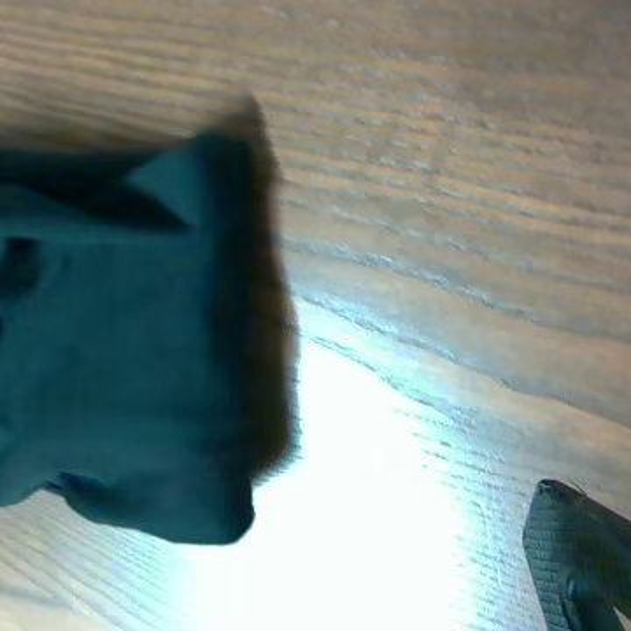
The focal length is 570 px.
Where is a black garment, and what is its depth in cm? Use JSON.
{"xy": [63, 260], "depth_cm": 24.7}
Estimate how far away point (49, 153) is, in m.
0.260
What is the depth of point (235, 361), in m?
0.218
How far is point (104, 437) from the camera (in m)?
0.227
